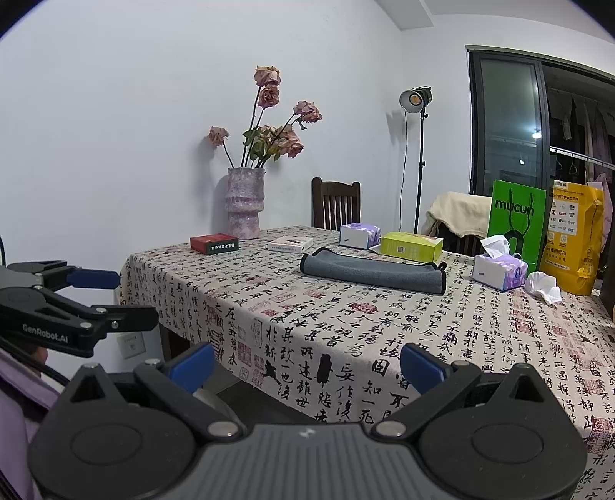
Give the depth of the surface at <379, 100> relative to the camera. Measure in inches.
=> 67.3 in
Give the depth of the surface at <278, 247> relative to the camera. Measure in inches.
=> 31.5 in
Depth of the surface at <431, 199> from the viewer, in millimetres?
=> 2004 mm
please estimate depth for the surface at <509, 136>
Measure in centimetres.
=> 169.4 cm
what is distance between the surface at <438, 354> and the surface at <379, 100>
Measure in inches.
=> 77.6 in
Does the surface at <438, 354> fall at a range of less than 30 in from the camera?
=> yes
